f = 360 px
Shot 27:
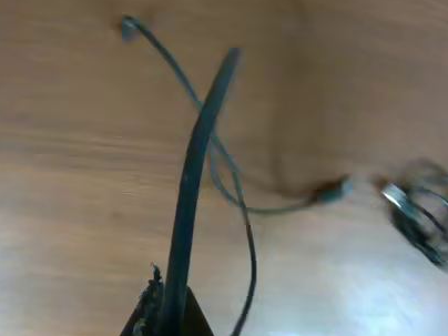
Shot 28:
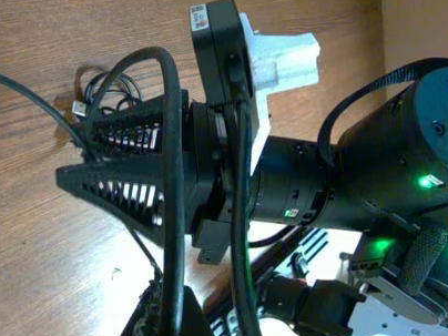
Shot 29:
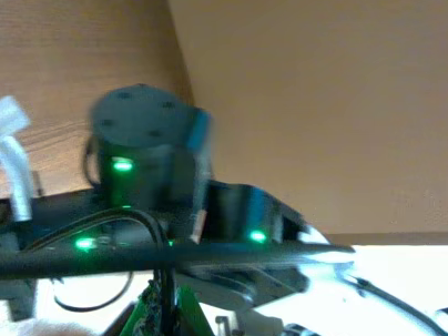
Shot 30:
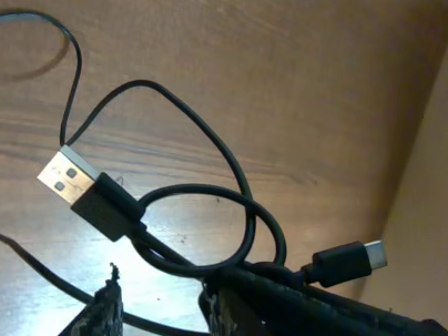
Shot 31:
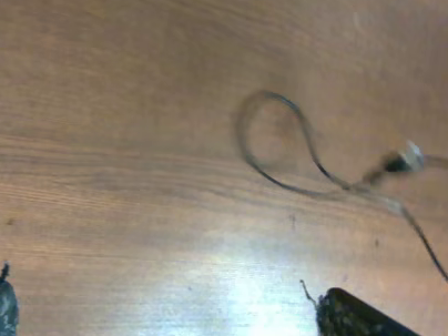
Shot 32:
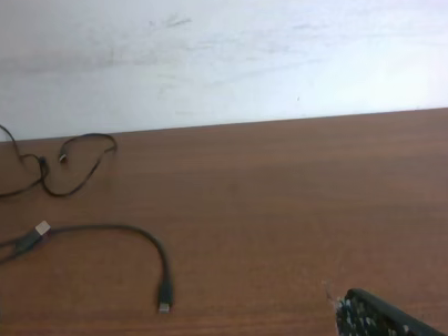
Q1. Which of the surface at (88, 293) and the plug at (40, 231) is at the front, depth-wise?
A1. the surface at (88, 293)

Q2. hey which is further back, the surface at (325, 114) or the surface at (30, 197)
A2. the surface at (325, 114)

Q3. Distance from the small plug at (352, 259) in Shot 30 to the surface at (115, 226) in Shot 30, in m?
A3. 0.073 meters

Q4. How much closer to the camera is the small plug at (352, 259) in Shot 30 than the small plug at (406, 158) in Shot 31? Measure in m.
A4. 0.373 meters

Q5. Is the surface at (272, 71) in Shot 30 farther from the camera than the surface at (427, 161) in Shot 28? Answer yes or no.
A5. yes

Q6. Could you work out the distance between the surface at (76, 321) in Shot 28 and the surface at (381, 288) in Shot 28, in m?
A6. 0.297 meters

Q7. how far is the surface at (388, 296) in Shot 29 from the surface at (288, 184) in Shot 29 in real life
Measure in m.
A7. 0.648 meters

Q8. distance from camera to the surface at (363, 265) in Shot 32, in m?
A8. 0.331 meters

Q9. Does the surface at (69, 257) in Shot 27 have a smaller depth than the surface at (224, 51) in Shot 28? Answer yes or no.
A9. no

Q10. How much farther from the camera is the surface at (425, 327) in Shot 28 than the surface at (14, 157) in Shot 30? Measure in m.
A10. 0.152 meters

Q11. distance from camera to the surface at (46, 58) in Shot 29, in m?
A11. 0.511 meters

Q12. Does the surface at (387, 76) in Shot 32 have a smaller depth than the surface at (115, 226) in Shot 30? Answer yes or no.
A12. no

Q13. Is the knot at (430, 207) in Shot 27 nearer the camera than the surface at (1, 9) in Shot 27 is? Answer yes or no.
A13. no

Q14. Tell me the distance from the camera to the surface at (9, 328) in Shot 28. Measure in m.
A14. 0.312 meters

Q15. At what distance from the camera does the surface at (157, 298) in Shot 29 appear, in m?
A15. 0.082 meters

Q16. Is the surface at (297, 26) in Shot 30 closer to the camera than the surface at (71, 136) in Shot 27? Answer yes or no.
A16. no

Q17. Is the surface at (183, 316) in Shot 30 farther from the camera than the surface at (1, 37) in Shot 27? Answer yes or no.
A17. yes

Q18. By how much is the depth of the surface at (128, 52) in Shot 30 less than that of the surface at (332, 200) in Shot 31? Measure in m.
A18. 0.138 meters

